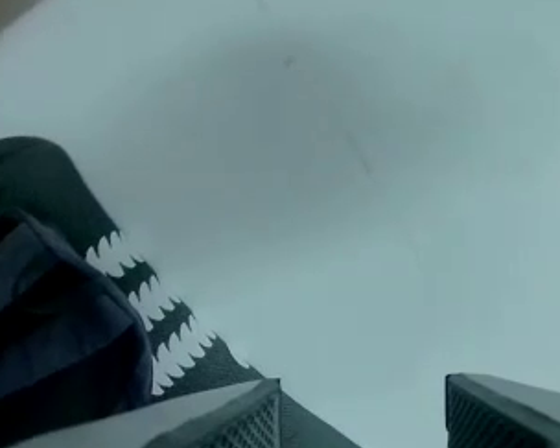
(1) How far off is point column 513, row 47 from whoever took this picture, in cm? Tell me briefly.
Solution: Point column 513, row 47 sits 28.1 centimeters from the camera.
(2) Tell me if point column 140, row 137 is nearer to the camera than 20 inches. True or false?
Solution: True
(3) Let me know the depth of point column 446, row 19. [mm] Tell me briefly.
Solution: The camera is separated from point column 446, row 19 by 280 millimeters.
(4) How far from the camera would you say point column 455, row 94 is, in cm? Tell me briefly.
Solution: The distance from the camera to point column 455, row 94 is 30.7 centimeters.
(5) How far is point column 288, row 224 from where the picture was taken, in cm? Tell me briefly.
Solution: Point column 288, row 224 is at a depth of 35.2 centimeters.
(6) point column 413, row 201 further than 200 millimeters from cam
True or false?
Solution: True
